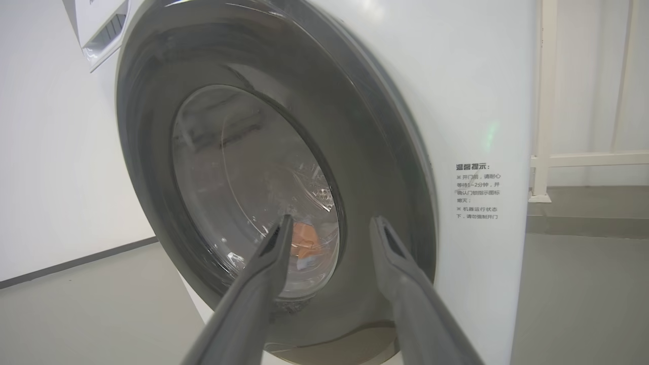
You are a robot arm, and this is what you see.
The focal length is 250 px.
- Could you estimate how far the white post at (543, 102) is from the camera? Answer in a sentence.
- It's 81.3 centimetres away.
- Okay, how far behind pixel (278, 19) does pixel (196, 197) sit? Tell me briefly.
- Just about 24.6 centimetres.
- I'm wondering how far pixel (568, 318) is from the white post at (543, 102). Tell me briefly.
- Estimated: 69.1 centimetres.
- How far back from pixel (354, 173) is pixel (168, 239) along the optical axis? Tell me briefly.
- Roughly 22.6 centimetres.
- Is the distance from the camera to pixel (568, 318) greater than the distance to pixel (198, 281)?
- Yes
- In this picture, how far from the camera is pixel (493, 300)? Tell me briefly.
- Roughly 22.1 centimetres from the viewpoint.
